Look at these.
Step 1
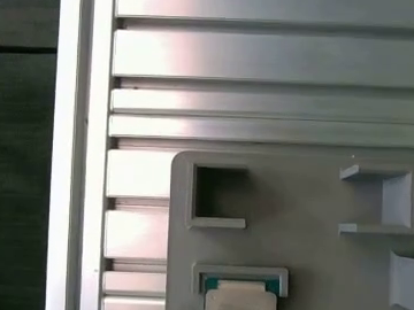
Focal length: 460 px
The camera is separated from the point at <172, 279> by 11.1 inches.
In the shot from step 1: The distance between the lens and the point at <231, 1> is 12.4 inches.
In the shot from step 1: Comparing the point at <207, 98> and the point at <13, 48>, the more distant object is the point at <13, 48>.
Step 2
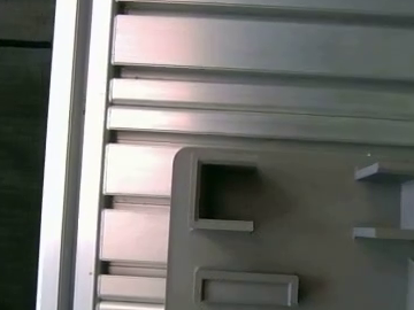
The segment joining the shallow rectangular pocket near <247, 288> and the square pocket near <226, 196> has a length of 2.2 inches.
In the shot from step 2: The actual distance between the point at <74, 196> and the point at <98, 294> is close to 2.4 inches.
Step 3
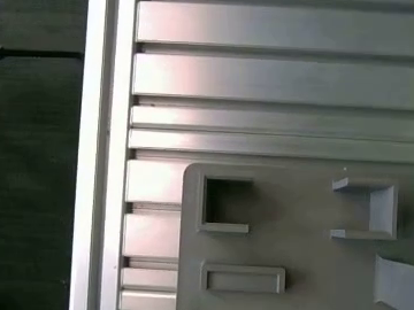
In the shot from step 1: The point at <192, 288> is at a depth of 10.6 inches.
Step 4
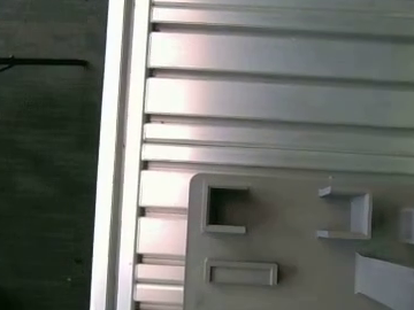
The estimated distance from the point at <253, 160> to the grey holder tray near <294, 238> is 2.9 inches.
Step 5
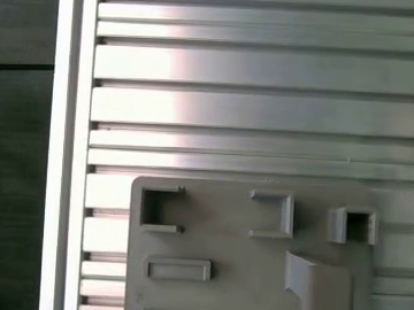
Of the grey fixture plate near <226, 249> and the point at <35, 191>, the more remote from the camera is the point at <35, 191>.
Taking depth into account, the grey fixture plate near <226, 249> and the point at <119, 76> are 7.4 inches apart.
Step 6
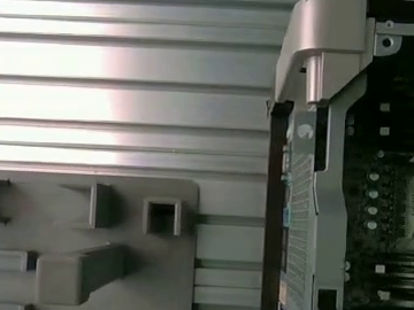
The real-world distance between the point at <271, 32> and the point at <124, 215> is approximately 8.4 inches.
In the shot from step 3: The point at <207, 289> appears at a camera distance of 12.4 inches.
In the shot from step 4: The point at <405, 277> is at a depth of 9.9 inches.
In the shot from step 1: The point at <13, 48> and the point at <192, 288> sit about 40.9 inches from each other.
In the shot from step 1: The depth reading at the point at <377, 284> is 10.9 inches.
